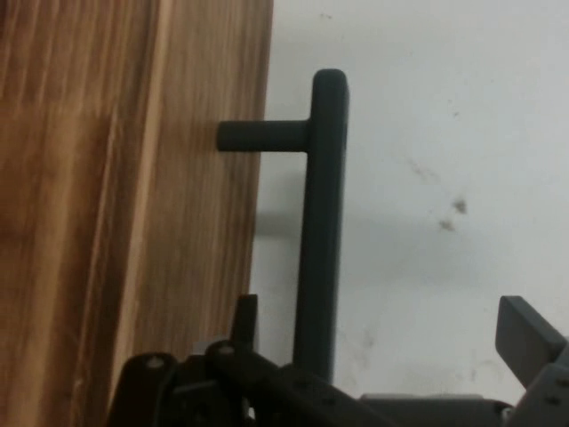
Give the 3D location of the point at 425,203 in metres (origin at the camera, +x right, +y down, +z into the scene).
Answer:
(0.071, -0.005, 0.273)

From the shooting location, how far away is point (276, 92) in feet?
1.000

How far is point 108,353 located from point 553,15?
26.3 centimetres

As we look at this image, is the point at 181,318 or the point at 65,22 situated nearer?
the point at 65,22

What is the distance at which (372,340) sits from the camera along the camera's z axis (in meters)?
0.267

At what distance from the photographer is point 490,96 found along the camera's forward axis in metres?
0.276

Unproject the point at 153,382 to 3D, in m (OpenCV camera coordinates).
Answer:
(-0.027, 0.036, 0.113)

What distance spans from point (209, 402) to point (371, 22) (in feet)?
0.789

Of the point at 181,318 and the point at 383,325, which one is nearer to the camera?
the point at 181,318

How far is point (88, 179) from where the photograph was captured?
164mm

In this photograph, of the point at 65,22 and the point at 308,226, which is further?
the point at 308,226

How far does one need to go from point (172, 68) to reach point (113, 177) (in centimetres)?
4.9

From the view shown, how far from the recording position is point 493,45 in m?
0.280

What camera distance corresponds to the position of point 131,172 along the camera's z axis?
0.171 meters

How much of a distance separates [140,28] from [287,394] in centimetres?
13.0

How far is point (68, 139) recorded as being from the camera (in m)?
0.167

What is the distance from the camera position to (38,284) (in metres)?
0.160

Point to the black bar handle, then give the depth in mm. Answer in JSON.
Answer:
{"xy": [319, 222], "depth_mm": 206}
